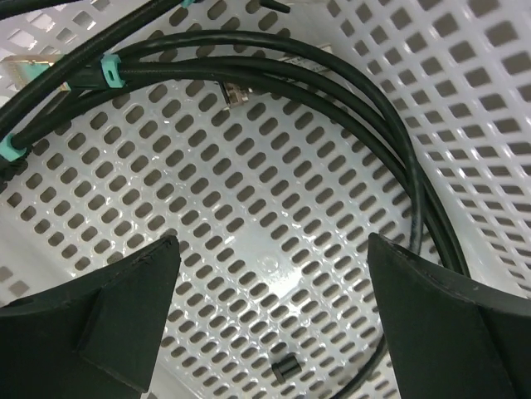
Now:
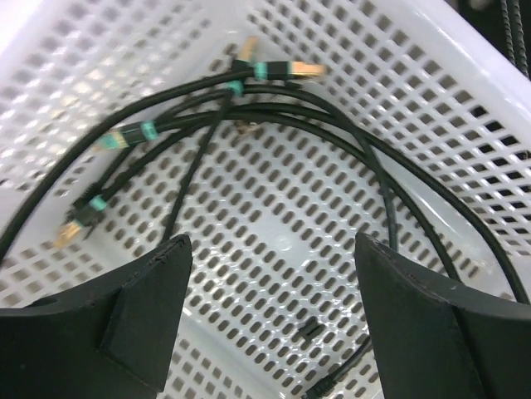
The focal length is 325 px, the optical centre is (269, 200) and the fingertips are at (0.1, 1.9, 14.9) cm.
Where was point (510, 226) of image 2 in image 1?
out of view
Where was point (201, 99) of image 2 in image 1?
[179, 41]
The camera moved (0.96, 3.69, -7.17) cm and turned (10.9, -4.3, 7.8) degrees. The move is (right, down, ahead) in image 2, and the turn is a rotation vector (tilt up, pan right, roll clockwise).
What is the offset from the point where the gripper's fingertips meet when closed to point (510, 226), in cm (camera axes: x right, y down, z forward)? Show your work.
In image 1: out of view, so can't triangulate
Depth ~ 20.1 cm
Right of the camera ~ 15.1 cm
Down from the camera ~ 1.7 cm
From the fingertips = (right, down, depth) - fingertips = (15.1, 1.7, 20.1) - (0.1, 1.9, 14.9) = (15.0, -0.2, 5.2) cm
Between the fingers? no
